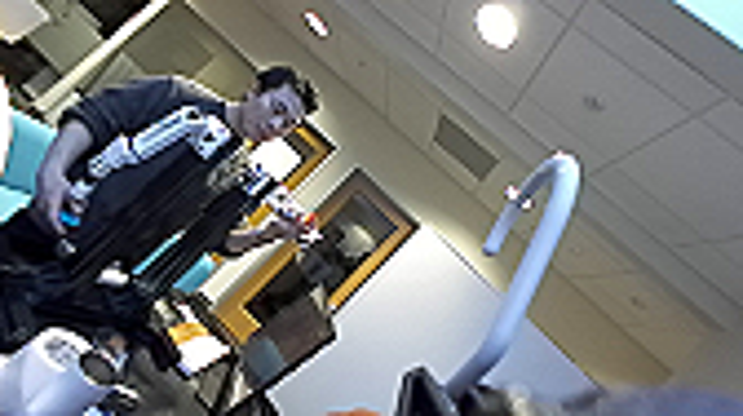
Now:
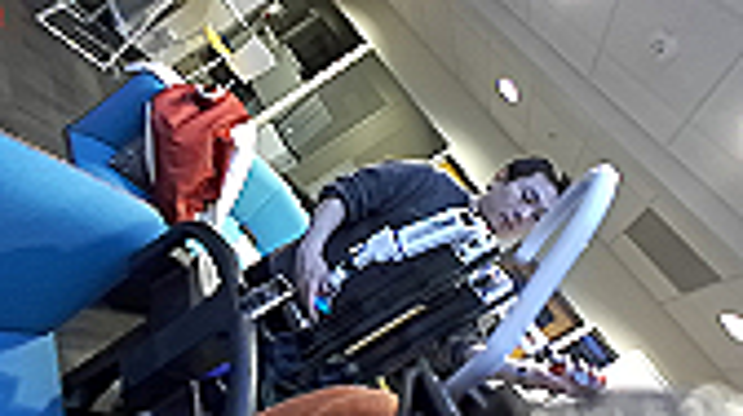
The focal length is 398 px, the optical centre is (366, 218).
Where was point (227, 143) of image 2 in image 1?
out of view
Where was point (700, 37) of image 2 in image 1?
out of view
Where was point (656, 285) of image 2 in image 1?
[464, 179]
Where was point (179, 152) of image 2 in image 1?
out of view
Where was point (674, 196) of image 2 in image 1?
[452, 100]
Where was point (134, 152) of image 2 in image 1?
out of view
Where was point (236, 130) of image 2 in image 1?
out of view
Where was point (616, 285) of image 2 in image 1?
[437, 187]
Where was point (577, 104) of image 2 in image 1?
[366, 27]
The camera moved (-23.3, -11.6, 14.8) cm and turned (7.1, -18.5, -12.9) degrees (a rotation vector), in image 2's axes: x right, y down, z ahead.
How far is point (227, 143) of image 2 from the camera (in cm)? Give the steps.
Same point in image 1: out of view, so can't triangulate
Estimated depth ≈ 159.5 cm
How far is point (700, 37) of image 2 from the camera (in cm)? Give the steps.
Same point in image 1: out of view, so can't triangulate
Estimated depth ≈ 189.7 cm
